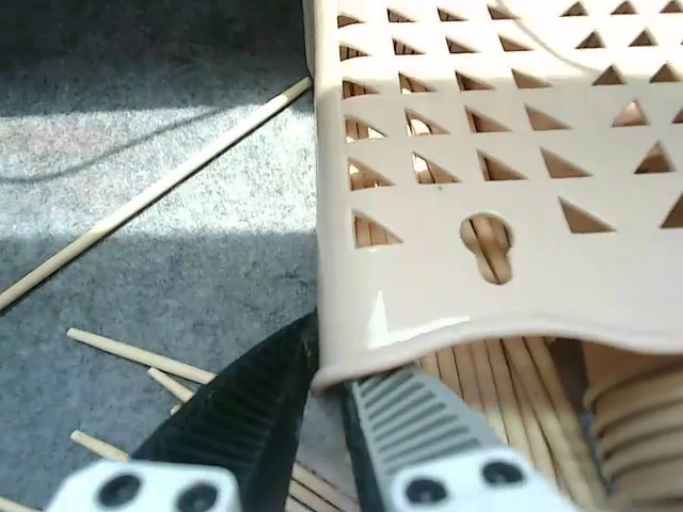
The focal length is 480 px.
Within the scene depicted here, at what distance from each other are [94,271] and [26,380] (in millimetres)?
57

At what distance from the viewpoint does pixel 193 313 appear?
0.222m

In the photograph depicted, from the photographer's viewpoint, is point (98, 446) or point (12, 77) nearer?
point (98, 446)

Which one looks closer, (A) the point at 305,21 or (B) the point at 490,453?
(B) the point at 490,453

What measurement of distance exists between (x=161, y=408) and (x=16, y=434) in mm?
66

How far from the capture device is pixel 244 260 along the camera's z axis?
0.226 meters

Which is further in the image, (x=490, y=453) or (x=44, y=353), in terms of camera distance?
(x=44, y=353)

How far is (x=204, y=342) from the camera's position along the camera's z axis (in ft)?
0.725

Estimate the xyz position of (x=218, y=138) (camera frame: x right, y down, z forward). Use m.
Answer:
(-0.059, -0.057, 0.232)

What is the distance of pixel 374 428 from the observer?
0.091 meters

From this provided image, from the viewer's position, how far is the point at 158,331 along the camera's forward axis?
8.71 inches

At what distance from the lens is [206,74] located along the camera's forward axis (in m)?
0.236

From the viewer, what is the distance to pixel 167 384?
21.6cm

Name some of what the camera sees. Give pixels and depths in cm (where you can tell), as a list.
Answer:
- basket (480, 160)
- chopsticks (502, 373)
- single chopstick (161, 187): 22.9 cm
- cups (640, 417)

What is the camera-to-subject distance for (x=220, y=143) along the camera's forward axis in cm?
23.2

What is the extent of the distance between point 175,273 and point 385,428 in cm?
16.0

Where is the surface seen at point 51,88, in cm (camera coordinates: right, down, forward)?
(-14.0, -8.1, 23.4)

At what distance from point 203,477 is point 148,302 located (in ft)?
0.534
